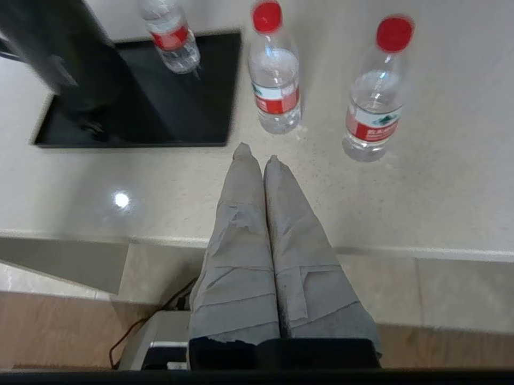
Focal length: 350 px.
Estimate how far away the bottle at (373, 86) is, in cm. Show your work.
True size ~ 4.9 cm
Opposite edges: (353, 83), (402, 91)
Size in pixels = sqrt((402 - 353)**2 + (91 - 83)**2) = 50 px
Distance from the camera = focal length * true size / size in pixels = 350 * 4.9 / 50 = 34.3 cm
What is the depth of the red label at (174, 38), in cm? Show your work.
True size ~ 5.3 cm
Opposite edges: (155, 43), (187, 35)
Size in pixels = sqrt((187 - 155)**2 + (43 - 35)**2) = 33 px
Distance from the camera = focal length * true size / size in pixels = 350 * 5.3 / 33 = 56.2 cm
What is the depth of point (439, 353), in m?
1.070
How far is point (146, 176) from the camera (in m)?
0.540
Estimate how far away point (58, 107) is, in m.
0.626
